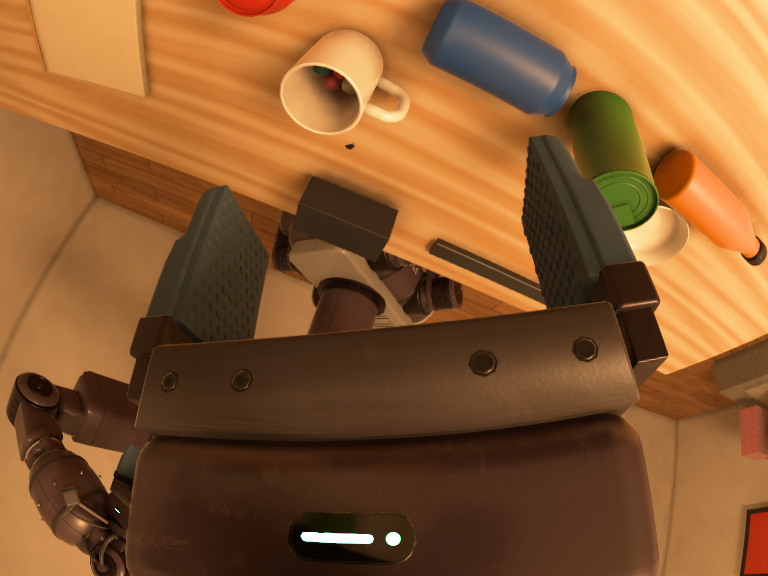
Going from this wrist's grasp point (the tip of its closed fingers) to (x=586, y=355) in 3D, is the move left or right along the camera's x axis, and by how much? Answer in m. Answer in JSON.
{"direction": "right", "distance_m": 0.034}

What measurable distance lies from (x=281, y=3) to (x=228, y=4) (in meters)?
0.04

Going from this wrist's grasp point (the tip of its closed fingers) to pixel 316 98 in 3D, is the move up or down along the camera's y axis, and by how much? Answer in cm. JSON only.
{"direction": "up", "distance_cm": 15.6}

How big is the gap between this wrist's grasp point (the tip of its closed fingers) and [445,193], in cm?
36.9

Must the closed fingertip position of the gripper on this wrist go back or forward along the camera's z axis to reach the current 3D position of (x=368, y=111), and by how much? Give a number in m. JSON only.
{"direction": "forward", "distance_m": 0.191}

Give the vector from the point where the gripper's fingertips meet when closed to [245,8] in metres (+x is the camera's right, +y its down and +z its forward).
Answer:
(-0.091, -0.157, 0.079)

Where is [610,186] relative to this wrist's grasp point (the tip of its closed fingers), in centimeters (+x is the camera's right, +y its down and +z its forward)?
(17.2, -4.8, 13.3)

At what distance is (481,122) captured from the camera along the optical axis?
37.6 cm

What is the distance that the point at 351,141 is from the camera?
0.44 m

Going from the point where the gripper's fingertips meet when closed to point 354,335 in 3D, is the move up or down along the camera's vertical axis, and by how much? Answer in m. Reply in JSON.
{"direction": "down", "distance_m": 0.037}

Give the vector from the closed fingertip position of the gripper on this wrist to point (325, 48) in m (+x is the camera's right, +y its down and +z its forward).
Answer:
(-0.049, -0.173, 0.163)

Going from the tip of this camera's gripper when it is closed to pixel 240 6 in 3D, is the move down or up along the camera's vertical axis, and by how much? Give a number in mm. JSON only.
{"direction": "up", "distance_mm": 158}

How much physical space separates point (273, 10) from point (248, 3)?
0.02 metres

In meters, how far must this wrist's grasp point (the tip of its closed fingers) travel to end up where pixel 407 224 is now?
0.43

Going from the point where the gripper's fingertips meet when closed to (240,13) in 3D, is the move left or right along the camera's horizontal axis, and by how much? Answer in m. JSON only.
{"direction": "left", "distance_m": 0.095}

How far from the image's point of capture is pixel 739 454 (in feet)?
7.00

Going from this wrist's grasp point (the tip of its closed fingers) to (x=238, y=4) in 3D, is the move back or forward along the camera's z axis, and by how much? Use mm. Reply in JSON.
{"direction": "forward", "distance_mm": 77}

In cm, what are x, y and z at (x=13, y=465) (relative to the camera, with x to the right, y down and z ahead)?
(-204.5, 98.0, 135.2)

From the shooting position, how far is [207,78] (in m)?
0.40
